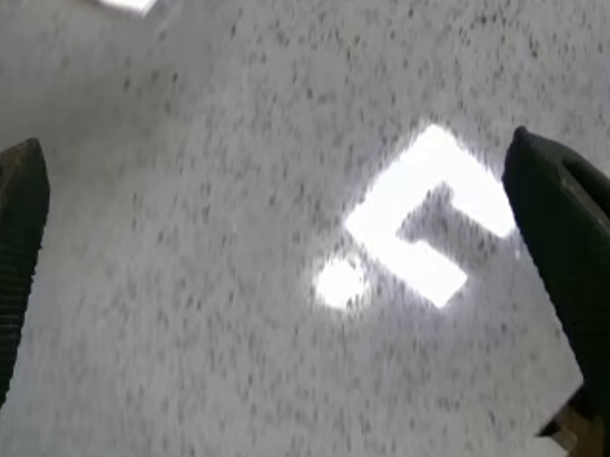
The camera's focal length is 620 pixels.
**Question:** How far from the camera would you say the point at x=454, y=150 is, in centimeters?
**Answer:** 32.3cm

**Question:** Please report the distance between the lens and the point at x=457, y=331. (Unit: centimeters)
**Answer:** 34.0cm

**Question:** What is the direct line distance between the point at x=457, y=331 and the point at x=305, y=44, in centimeters?
**Answer:** 16.9cm

